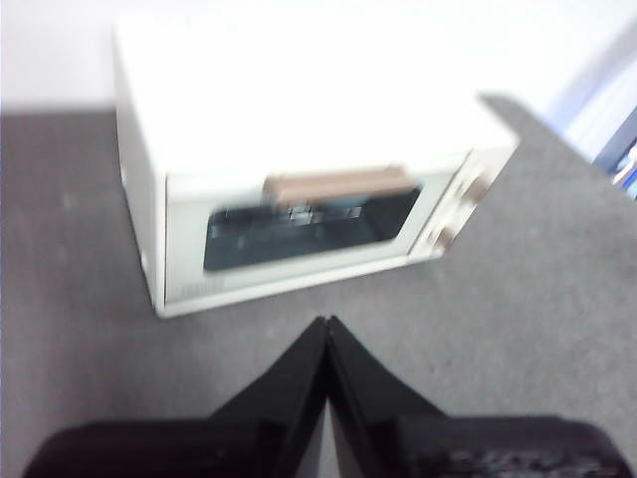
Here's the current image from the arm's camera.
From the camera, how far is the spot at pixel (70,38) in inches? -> It's 22.5 in away.
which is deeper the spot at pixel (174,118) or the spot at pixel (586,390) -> Looks like the spot at pixel (586,390).
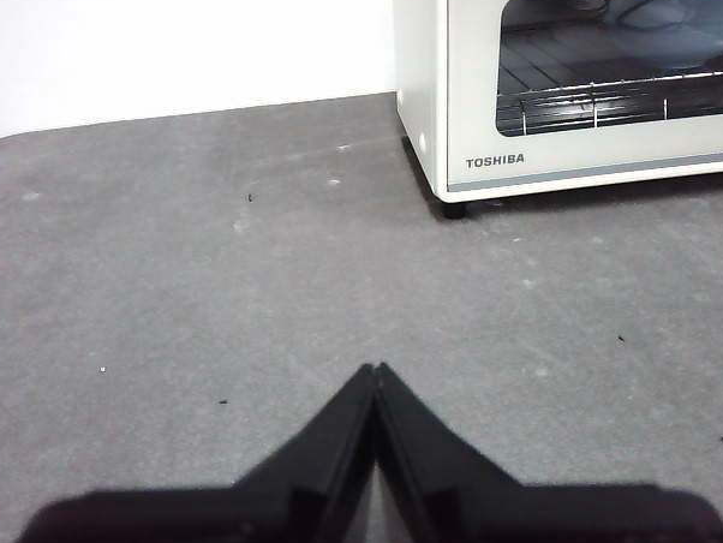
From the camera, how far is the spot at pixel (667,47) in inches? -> It's 13.8 in away.
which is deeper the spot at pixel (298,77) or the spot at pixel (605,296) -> Looks like the spot at pixel (298,77).
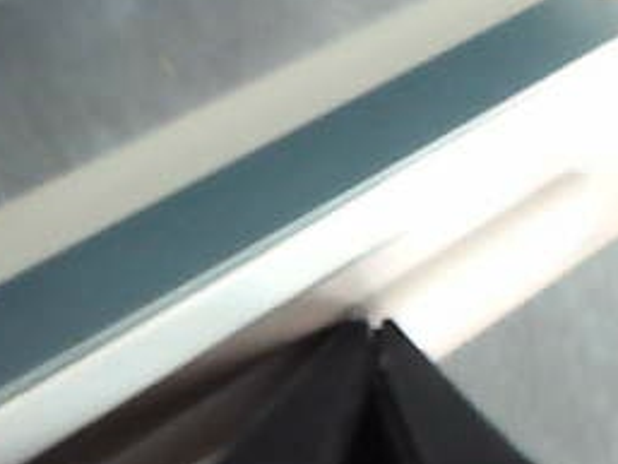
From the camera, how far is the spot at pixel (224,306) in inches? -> It's 4.5 in away.
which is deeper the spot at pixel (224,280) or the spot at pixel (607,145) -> Looks like the spot at pixel (607,145).
